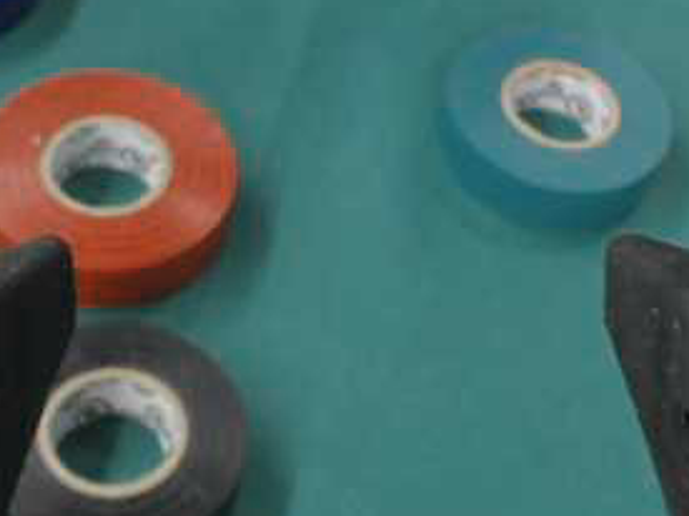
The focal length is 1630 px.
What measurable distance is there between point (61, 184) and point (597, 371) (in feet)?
0.53

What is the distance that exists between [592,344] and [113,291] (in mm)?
133

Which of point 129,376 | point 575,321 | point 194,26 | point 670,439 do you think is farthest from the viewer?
point 194,26

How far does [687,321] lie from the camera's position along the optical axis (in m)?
0.13

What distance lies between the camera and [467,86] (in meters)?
0.49

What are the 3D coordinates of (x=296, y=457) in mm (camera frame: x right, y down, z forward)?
(-12, 51, 421)

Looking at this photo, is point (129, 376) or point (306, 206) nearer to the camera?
point (129, 376)

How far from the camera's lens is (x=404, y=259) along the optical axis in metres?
0.47

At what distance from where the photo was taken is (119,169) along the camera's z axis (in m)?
0.47

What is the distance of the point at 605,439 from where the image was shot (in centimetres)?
43.7

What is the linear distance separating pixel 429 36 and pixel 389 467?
6.40 inches

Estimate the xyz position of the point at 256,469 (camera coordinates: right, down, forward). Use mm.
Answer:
(-22, 54, 416)

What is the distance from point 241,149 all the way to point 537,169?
0.09 metres

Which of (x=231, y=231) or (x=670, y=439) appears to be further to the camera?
(x=231, y=231)

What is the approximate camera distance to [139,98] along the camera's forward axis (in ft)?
1.53

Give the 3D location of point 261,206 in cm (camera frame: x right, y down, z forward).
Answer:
(-2.4, -1.5, 47.0)

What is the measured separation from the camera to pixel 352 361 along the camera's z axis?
1.446 ft

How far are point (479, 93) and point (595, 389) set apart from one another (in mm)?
99

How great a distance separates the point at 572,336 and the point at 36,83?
0.17 meters

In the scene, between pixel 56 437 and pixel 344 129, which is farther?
pixel 344 129

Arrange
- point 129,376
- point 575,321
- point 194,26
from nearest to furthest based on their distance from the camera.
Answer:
point 129,376
point 575,321
point 194,26

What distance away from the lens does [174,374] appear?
0.41 metres

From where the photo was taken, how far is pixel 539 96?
505 millimetres
